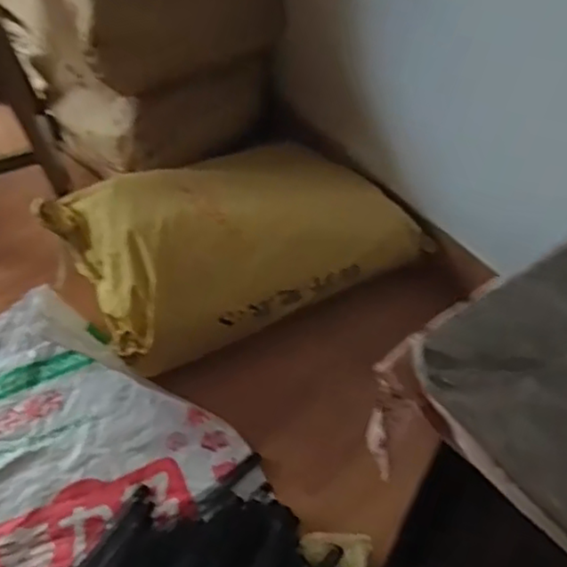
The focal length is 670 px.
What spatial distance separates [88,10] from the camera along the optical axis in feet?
4.26

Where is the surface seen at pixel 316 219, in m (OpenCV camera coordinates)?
(0.061, -0.120, 1.298)

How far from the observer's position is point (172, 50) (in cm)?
151.6

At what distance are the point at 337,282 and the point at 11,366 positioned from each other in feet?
2.28

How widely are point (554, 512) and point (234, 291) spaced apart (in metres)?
0.89

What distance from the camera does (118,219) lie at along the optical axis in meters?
1.27

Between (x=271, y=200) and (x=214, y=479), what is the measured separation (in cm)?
54.2

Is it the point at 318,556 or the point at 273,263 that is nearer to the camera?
the point at 318,556

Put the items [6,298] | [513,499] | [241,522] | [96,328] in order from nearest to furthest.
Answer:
[513,499], [241,522], [96,328], [6,298]

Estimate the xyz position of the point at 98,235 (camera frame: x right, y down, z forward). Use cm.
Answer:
(-36.4, -9.4, 129.6)

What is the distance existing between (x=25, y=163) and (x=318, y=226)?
2.279ft

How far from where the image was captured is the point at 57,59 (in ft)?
5.32

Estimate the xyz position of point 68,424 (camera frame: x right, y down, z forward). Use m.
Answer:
(-0.417, 0.272, 1.248)

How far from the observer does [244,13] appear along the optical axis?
1520 mm

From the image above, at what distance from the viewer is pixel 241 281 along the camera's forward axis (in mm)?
1224

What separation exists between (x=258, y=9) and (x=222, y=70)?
15.3 centimetres

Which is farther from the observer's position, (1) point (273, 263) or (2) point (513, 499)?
(1) point (273, 263)

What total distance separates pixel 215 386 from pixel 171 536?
311mm

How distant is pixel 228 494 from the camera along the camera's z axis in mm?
1102

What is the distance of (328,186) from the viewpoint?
137.1cm

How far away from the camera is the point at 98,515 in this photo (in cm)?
112.8

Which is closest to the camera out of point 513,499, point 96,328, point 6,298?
point 513,499

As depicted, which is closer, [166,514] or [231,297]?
[166,514]
